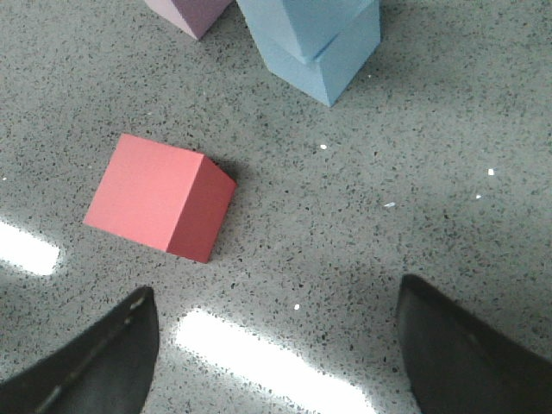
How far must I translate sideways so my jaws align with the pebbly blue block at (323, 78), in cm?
Looks like 2.7 cm to the right.
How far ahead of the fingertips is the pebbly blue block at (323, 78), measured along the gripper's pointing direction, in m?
The pebbly blue block at (323, 78): 0.181 m.
